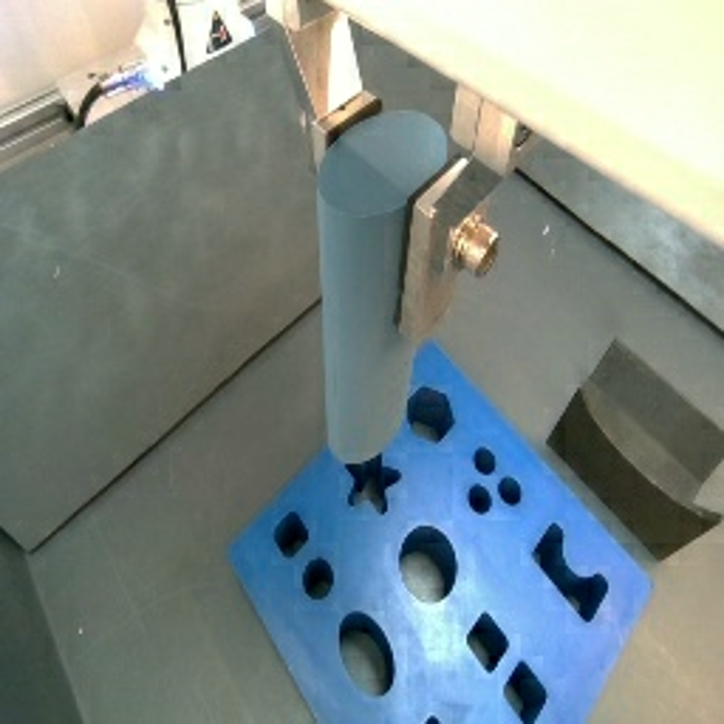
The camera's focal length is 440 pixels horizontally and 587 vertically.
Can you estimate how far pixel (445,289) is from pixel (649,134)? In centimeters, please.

8

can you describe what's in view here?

a gripper is holding a smooth grey-blue piece upright above a blue board with cutouts in various shapes. a dark block with a curved side sits on the grey surface to the right, and grey panels stand around the area. some white equipment and a cable show at the top left.

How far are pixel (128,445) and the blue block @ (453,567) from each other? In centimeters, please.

30

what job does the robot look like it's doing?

fitting a piece into a shaped hole

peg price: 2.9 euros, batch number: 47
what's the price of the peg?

2.9 euros

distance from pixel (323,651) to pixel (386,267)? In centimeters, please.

25

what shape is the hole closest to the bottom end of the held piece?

it's shaped like a five-pointed star.

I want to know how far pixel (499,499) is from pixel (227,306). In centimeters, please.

29

